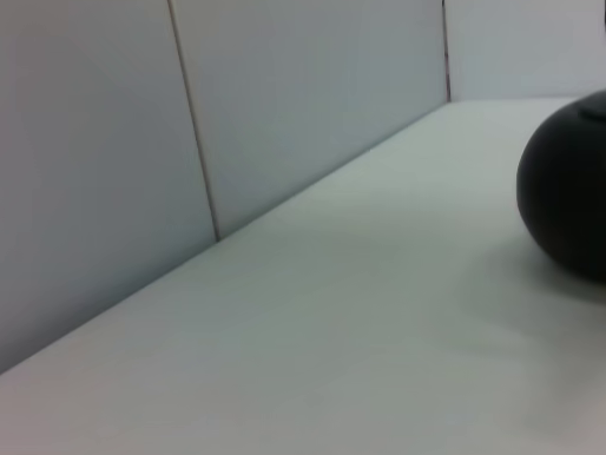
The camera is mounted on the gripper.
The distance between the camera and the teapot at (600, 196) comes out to 34.5cm.
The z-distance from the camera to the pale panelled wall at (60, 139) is 40.8cm.
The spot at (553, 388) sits 30.6cm from the camera.
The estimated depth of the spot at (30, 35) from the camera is 38.4cm.
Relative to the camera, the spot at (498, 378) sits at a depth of 31.8cm.
